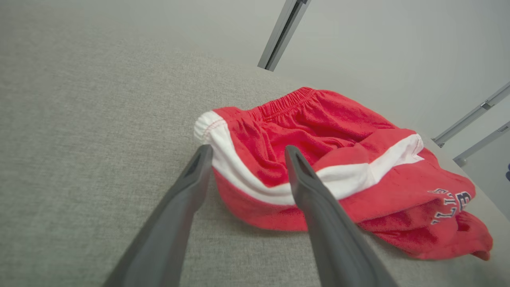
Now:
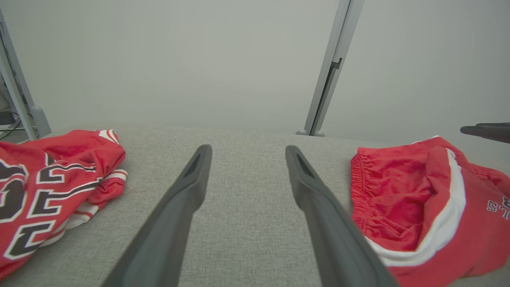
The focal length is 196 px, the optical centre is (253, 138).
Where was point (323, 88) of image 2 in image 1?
[285, 24]
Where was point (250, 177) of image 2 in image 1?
[158, 79]
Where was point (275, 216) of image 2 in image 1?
[173, 121]
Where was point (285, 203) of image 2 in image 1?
[192, 112]
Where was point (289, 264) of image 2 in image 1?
[170, 170]
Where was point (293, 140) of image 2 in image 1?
[232, 61]
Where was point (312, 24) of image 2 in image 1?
out of view
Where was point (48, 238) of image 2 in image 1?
out of view
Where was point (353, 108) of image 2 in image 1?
[310, 55]
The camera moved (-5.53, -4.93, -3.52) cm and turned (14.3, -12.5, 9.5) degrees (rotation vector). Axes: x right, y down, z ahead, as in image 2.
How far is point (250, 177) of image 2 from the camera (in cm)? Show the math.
In image 1: (158, 79)
Lens distortion: small
Corrected for the turn = (158, 79) rotated by (-14.3, 12.5, -9.5) degrees = (205, 143)
Parallax in x = 205 − 250 = -45 px
Pixels from centre = 205 − 253 = -48 px
Depth = (focal length × move right − pixels from centre × move ahead) / parallax = (196 × (-5.53) − (-48) × (-3.52)) / (-45) = (-1083.88 − 168.96) / (-45) = -1252.84 / (-45) = 27.8 cm
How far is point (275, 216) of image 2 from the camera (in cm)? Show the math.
In image 1: (173, 121)
Lens distortion: small
Corrected for the turn = (173, 121) rotated by (-14.3, 12.5, -9.5) degrees = (221, 179)
Parallax in x = 221 − 275 = -54 px
Pixels from centre = 221 − 253 = -32 px
Depth = (focal length × move right − pixels from centre × move ahead) / parallax = (196 × (-5.53) − (-32) × (-3.52)) / (-54) = (-1083.88 − 112.64) / (-54) = -1196.52 / (-54) = 22.2 cm
